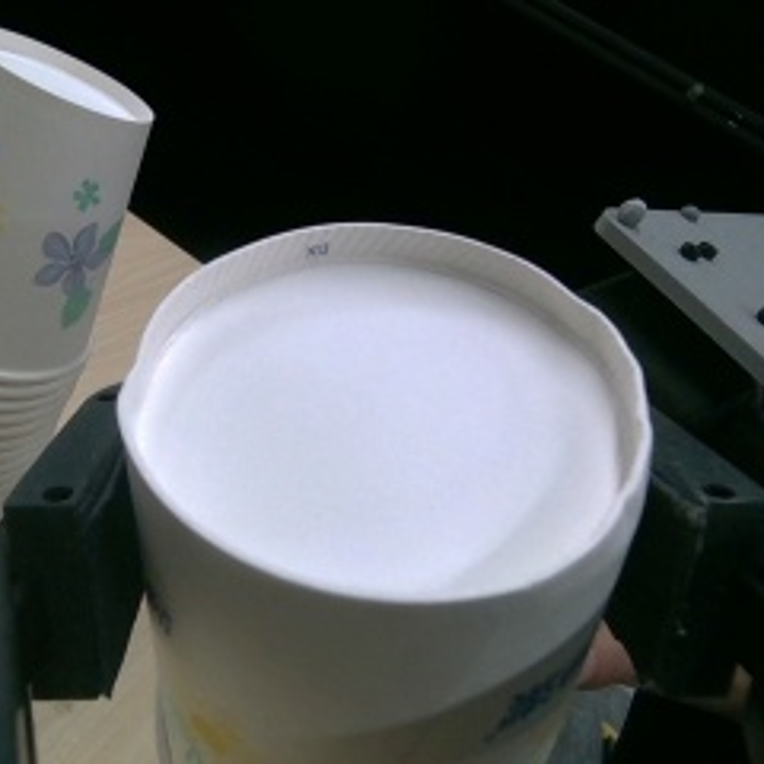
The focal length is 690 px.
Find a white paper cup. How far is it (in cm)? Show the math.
Pixel: (386, 421)
Edge pixels: (135, 493), (641, 493)
Size in the image = 641 − 135 = 506 px
Actual size ≈ 5.0 cm
Distance from the camera = focal length × actual size ÷ size in the image = 690 × 5.0 ÷ 506 = 6.8 cm
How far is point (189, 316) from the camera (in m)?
0.089
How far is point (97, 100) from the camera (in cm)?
18.8
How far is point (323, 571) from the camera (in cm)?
6.2
